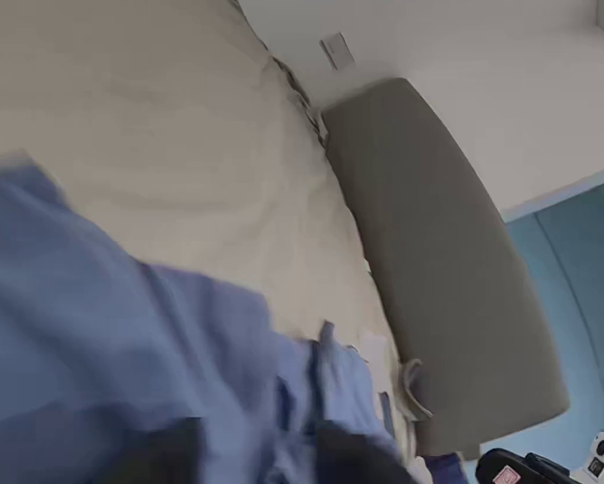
1. Pixel <381, 375> closer than 1000 millimeters to the lens? Yes or no?
yes
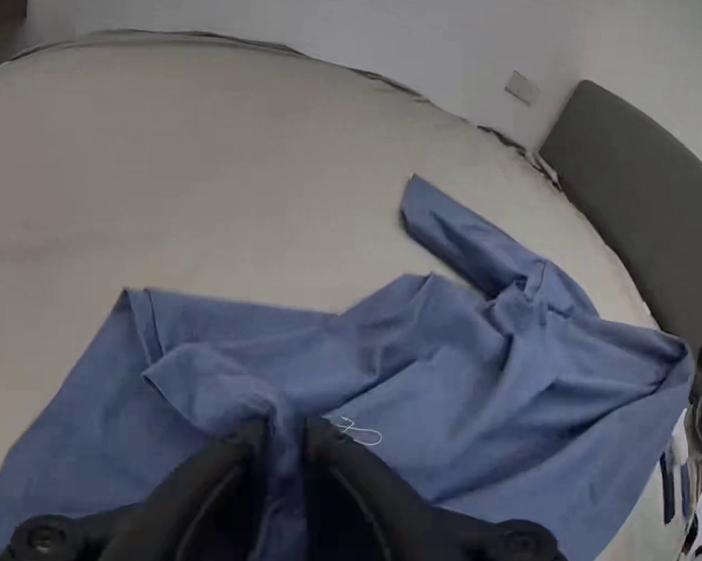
2. Pixel <346, 208> closer than 120 millimeters to the lens? Yes or no?
no
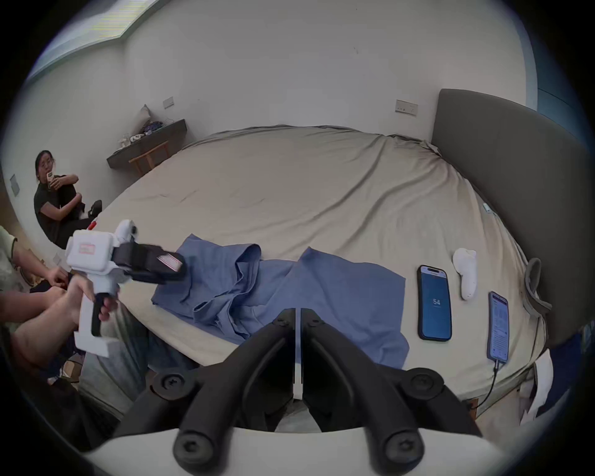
3. Pixel <178, 312> closer than 100 millimeters to the lens? Yes or no?
no
